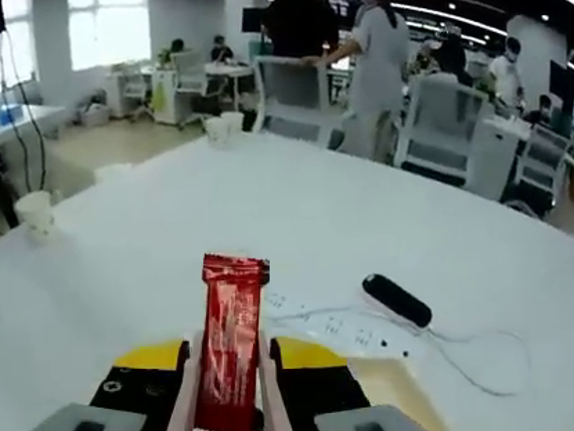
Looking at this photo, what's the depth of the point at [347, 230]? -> About 54 cm
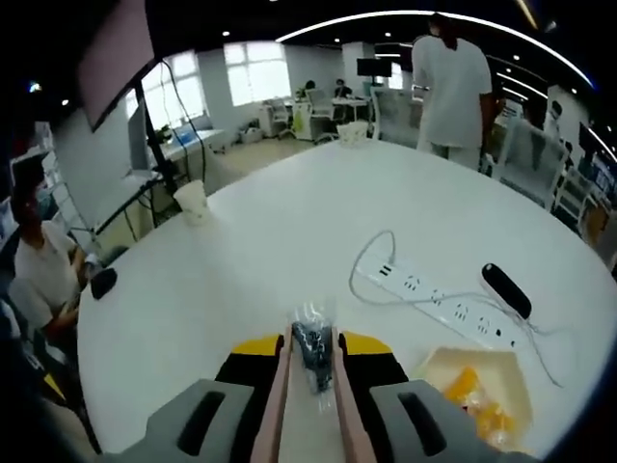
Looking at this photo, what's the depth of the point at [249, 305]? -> About 26 cm
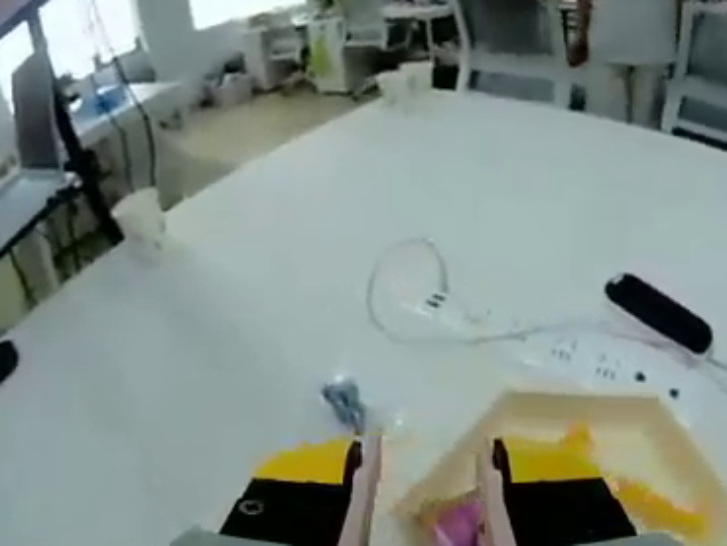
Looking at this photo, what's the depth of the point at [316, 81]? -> About 389 cm
